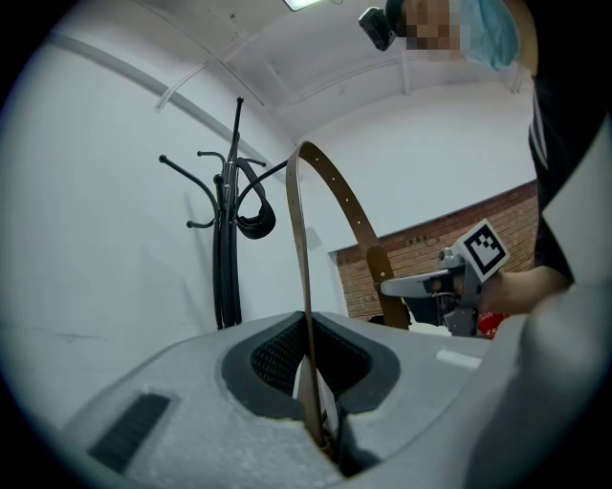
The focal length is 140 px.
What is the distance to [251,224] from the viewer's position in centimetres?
45.4

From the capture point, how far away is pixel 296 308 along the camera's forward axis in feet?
3.071

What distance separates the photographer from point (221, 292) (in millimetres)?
280

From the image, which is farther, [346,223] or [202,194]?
[346,223]

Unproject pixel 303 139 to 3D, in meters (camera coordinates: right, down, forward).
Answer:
(-0.049, -1.522, 1.859)

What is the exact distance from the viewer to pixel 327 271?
4.214 ft

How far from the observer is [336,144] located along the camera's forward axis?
158.7 centimetres

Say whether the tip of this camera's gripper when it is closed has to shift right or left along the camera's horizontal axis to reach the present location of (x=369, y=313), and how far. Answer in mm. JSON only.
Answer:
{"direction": "right", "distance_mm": 566}

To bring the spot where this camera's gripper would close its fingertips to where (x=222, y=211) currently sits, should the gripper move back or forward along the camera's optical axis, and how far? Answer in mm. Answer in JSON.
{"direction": "forward", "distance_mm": 223}

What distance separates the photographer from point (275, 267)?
2.928ft

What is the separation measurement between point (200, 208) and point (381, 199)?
4.539ft

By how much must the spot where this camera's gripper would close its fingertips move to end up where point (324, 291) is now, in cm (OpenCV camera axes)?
(14.3, 36.3, 107.9)

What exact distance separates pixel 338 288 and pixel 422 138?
1859 mm

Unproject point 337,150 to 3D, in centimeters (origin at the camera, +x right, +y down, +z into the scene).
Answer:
(36.6, -113.0, 156.1)

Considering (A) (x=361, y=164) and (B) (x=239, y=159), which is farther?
(A) (x=361, y=164)

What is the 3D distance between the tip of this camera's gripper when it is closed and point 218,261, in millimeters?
283

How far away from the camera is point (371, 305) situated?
3.936ft

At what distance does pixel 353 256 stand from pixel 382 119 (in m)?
1.759

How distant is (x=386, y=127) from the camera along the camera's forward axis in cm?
132.3

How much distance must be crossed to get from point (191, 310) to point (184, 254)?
0.208m

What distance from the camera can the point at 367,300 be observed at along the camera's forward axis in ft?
4.023

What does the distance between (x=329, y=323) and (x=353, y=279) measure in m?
1.352

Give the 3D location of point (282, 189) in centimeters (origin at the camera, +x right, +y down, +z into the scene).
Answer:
(-22.7, -49.9, 128.6)

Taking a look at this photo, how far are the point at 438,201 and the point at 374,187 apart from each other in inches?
24.06

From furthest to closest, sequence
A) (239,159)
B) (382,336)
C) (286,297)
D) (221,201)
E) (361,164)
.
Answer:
(361,164) > (286,297) > (239,159) > (221,201) > (382,336)

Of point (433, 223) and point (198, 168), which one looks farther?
point (433, 223)

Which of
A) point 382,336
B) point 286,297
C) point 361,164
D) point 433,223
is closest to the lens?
point 382,336
